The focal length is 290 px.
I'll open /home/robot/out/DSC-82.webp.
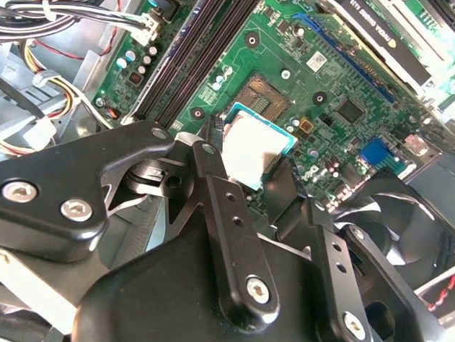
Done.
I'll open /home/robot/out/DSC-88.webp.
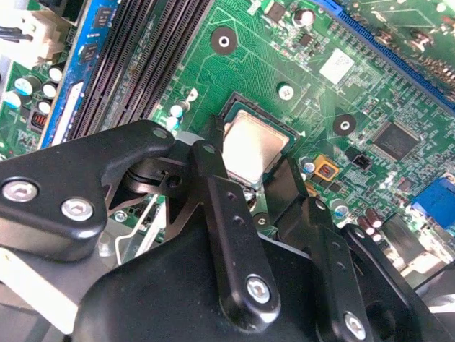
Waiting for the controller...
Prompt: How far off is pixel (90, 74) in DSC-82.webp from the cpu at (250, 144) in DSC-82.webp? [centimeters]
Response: 17 centimeters

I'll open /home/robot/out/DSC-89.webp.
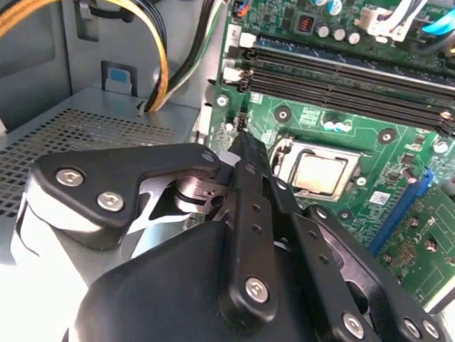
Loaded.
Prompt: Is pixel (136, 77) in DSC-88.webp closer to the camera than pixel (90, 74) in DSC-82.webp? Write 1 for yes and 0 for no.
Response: 1

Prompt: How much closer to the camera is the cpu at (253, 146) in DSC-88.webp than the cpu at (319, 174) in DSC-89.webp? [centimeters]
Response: 7 centimeters

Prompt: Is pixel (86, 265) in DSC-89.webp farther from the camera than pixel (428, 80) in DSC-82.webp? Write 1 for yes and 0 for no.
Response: 0

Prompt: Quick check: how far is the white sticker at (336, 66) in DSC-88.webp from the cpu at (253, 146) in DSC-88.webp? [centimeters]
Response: 5 centimeters

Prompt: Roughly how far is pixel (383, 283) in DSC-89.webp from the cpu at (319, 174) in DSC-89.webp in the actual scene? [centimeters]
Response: 13 centimeters

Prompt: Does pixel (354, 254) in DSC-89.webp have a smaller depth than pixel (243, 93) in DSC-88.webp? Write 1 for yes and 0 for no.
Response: 1

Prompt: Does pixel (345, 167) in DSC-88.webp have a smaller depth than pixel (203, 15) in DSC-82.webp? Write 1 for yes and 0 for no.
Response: 1

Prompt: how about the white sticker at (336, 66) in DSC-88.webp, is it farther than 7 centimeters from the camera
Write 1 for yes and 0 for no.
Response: 1

